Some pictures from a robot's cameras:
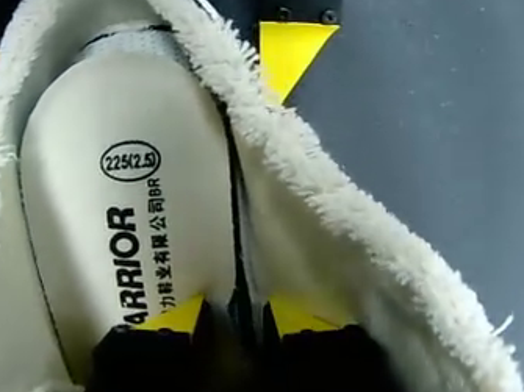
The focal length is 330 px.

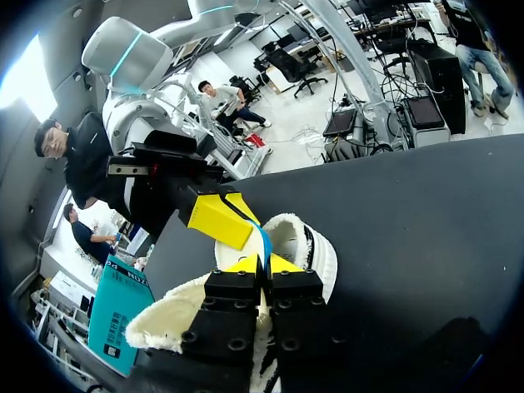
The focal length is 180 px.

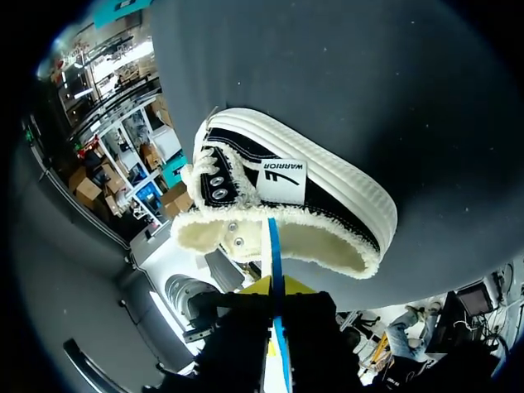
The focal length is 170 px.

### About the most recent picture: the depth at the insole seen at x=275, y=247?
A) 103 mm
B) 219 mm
A) 103 mm

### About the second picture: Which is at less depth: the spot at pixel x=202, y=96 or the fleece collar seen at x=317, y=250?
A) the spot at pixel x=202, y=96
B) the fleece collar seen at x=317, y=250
B) the fleece collar seen at x=317, y=250

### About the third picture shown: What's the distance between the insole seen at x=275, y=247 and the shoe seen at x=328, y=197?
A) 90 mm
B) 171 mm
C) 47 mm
C) 47 mm

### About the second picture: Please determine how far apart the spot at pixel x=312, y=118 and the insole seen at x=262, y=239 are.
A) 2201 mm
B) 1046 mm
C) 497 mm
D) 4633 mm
A) 2201 mm

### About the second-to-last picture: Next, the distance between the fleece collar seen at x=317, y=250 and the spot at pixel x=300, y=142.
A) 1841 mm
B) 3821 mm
A) 1841 mm

